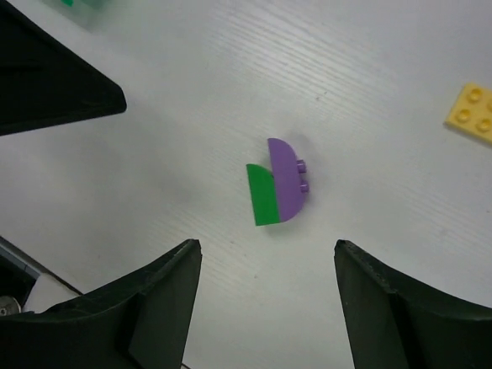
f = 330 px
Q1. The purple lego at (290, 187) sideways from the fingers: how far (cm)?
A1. right: 1.7 cm

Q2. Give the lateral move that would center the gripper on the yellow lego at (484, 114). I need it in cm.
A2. right: 15.8 cm

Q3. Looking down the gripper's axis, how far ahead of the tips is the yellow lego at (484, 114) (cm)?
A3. 12.2 cm

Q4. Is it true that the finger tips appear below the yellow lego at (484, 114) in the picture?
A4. yes

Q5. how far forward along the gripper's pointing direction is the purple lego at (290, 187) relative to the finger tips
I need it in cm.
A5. 8.5 cm

